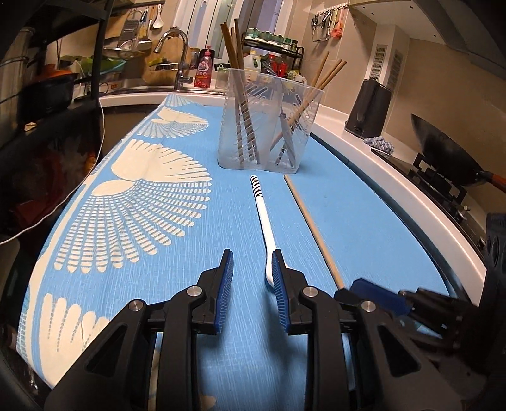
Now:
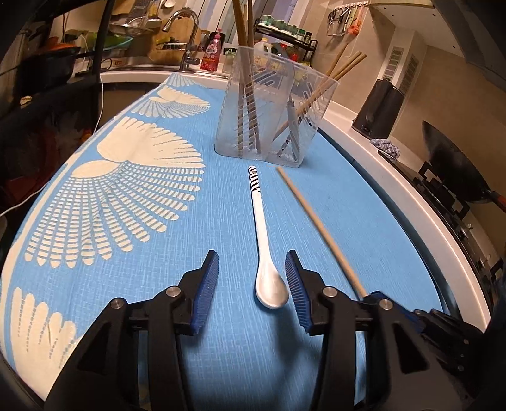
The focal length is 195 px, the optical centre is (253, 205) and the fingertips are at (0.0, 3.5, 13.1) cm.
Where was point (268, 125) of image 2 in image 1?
[264, 137]
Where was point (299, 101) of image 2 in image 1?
[290, 112]
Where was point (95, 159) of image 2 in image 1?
[112, 178]
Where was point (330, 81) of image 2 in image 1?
[316, 91]
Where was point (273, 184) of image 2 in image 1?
[274, 190]
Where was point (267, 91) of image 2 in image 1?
[261, 104]
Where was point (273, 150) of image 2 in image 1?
[271, 159]
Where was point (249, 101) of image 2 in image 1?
[245, 118]
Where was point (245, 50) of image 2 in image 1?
[237, 72]
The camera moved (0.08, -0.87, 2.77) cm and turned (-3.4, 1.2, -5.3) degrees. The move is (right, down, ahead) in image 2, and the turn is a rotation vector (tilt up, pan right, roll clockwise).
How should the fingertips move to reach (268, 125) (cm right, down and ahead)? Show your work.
Match in image 1: (264, 137)
Lens distortion: small
Without the rotation = (264, 137) rotated by (3.4, -1.2, 5.3) degrees = (267, 125)
Shift in x = 267 - 268 = -1 px, too small to triangulate
Depth ≈ 25.4 cm
Right of the camera ≈ 2.1 cm
Down from the camera ≈ -11.1 cm
Offset = (right, down, depth) - fingertips = (2.1, -11.1, 25.4) - (0.0, 3.5, 13.1) = (2.1, -14.6, 12.3) cm
If I closed now, would that point be between the fingertips? no
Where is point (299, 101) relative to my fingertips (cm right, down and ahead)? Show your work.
Match in image 1: (290, 112)
Lens distortion: too large to triangulate
Depth ≈ 23.6 cm
Right of the camera ≈ 6.4 cm
Down from the camera ≈ -14.3 cm
Offset = (right, down, depth) - fingertips = (6.4, -14.3, 23.6) - (0.0, 3.5, 13.1) = (6.4, -17.8, 10.5) cm
If I closed now, would that point be between the fingertips? no
